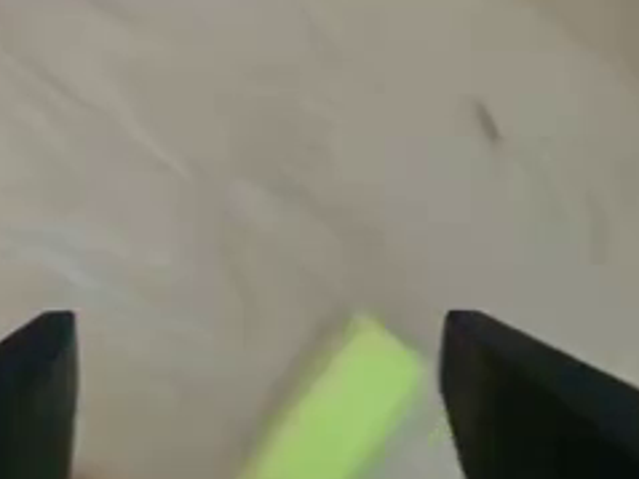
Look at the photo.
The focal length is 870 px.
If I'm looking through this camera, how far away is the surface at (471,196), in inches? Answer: 9.0 inches.
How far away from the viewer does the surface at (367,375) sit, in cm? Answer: 21.1 centimetres.
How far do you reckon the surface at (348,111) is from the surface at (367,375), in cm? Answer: 6.5 centimetres.
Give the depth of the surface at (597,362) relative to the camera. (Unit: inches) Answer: 9.2 inches.
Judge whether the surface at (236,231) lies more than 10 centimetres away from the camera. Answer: Yes.
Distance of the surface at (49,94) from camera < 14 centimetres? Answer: No.
